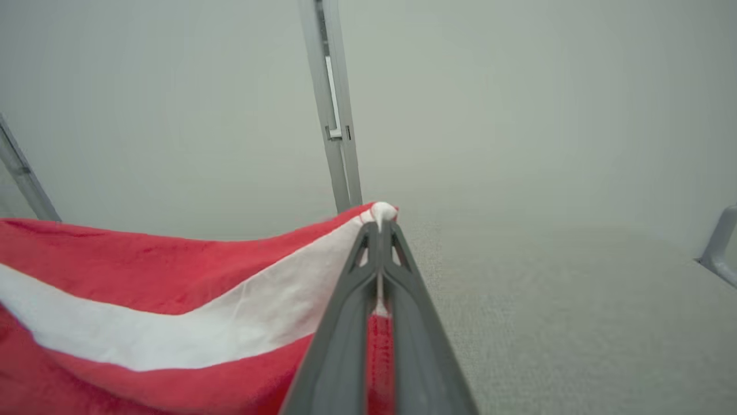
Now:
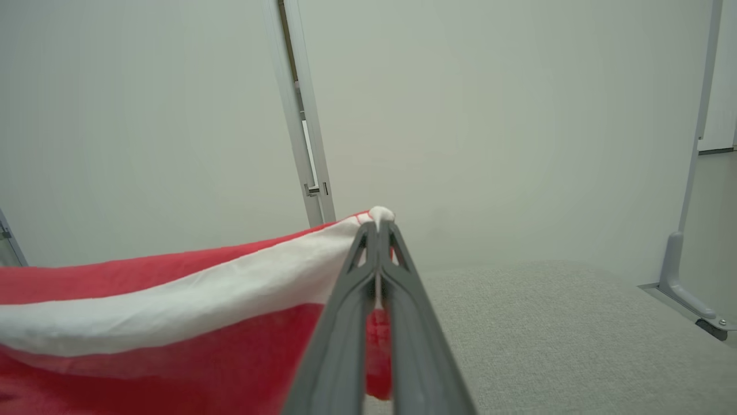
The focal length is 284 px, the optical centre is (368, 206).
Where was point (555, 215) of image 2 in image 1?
[602, 177]
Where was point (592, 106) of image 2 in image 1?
[667, 51]
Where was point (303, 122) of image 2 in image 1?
[326, 58]
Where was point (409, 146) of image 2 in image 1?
[445, 88]
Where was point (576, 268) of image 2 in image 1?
[629, 237]
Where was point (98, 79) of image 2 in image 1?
[102, 2]
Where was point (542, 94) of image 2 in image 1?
[611, 31]
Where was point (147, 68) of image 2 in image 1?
out of view
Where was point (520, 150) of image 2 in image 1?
[574, 100]
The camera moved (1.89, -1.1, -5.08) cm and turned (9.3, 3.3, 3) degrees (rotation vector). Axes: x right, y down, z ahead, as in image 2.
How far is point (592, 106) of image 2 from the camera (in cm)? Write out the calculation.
In image 1: (667, 51)
Lens distortion: too large to triangulate
Depth ≈ 68.0 cm
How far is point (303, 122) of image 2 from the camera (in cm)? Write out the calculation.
In image 1: (326, 58)
Lens distortion: small
Corrected for the turn = (326, 58) rotated by (-9.3, -3.3, -3) degrees = (306, 114)
Parallax in y = 114 − 122 = -8 px, too small to triangulate
Depth ≈ 72.9 cm
